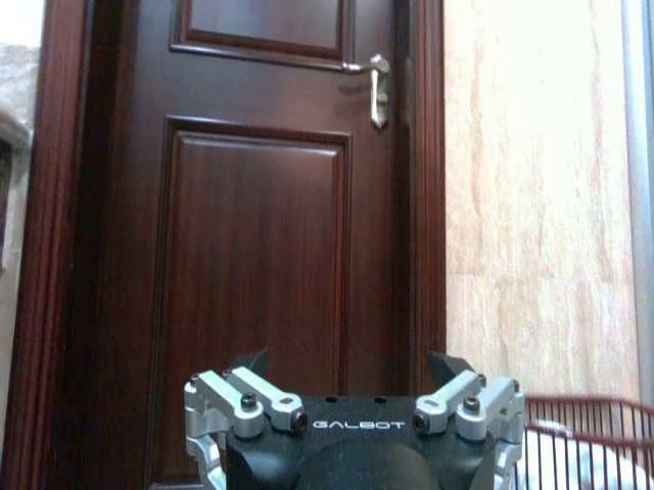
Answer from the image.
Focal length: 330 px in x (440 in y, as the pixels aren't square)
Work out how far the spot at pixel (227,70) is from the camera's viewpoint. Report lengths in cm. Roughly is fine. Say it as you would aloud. Eighty-one centimetres
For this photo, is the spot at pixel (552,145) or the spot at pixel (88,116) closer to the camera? The spot at pixel (88,116)
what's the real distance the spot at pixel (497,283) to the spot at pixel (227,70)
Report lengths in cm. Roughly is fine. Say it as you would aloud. Seventy-five centimetres
